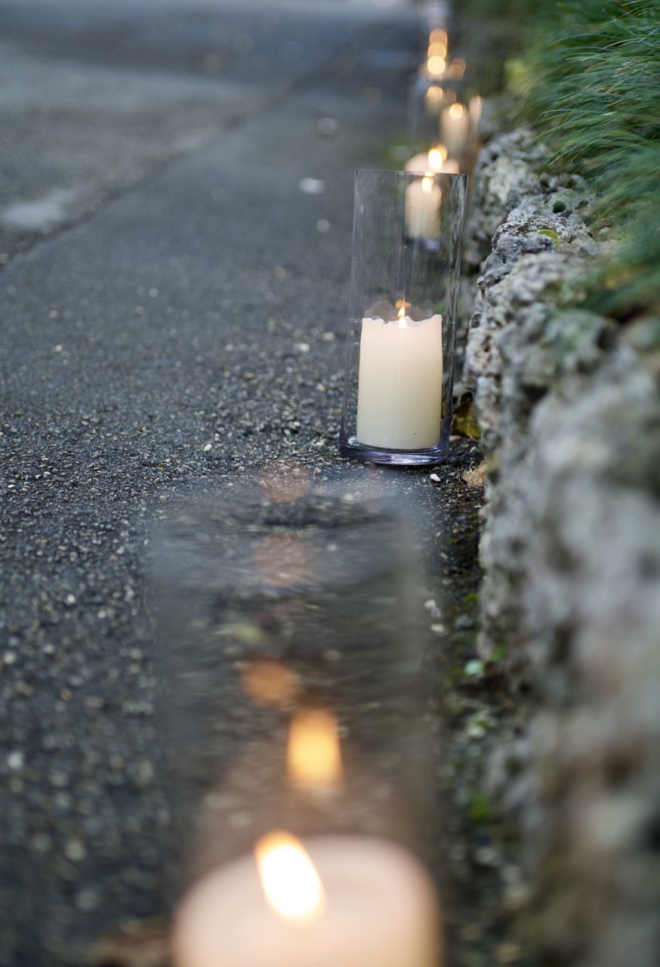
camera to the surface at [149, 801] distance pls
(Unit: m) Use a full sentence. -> The distance between the lens and the surface at [149, 801] is 1.02 m.
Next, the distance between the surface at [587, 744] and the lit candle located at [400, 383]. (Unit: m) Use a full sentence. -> The 3D distance between the surface at [587, 744] and the lit candle located at [400, 383] comes to 0.53 m.
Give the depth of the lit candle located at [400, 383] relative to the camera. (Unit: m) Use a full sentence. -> The camera is separated from the lit candle located at [400, 383] by 1.36 m.
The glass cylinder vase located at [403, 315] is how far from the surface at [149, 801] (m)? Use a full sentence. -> As the crow flies, the surface at [149, 801] to the glass cylinder vase located at [403, 315] is 0.52 m.
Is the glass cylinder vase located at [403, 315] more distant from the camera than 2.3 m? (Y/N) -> N
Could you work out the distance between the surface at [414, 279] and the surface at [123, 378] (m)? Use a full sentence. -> A string stretched from the surface at [414, 279] to the surface at [123, 378] would measure 0.35 m.
